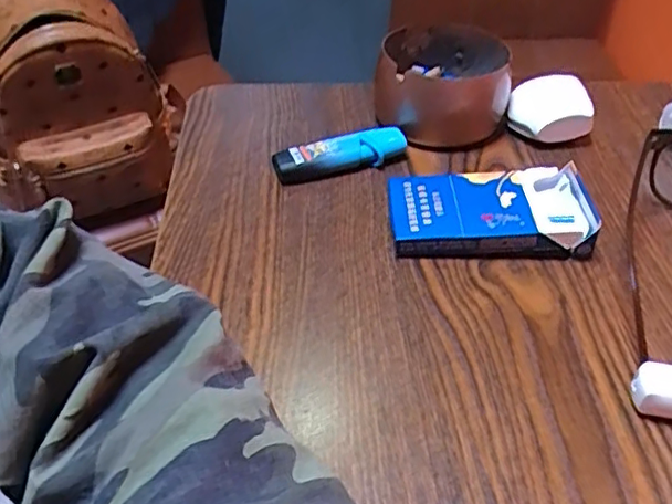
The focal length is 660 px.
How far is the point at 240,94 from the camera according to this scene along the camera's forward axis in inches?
18.47

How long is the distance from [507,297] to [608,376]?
60mm

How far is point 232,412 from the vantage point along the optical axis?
211mm

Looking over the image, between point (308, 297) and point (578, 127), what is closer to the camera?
point (308, 297)

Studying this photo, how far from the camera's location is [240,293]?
13.06 inches

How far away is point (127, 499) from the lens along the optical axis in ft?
0.620

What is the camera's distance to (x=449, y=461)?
0.868 feet

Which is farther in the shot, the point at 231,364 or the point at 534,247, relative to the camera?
the point at 534,247

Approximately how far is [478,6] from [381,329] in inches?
42.86

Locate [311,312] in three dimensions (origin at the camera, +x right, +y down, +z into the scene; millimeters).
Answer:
(-12, 29, 323)

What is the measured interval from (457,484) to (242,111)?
0.981 feet

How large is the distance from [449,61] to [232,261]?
229 millimetres

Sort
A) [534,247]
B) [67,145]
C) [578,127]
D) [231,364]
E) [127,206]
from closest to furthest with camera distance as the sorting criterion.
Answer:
[231,364]
[534,247]
[578,127]
[67,145]
[127,206]

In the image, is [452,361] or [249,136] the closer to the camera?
[452,361]

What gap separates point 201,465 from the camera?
192 mm

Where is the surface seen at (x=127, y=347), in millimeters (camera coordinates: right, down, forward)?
(-70, 32, 222)

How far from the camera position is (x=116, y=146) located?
0.775 m

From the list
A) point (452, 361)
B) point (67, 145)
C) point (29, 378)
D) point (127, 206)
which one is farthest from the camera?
point (127, 206)

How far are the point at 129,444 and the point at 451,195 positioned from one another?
0.228m

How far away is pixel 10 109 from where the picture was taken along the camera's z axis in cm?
71.2

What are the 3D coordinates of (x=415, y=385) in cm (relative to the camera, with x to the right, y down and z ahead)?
(3.5, 5.9, 29.1)

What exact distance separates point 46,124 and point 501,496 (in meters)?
0.668

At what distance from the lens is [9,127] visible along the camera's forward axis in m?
0.737
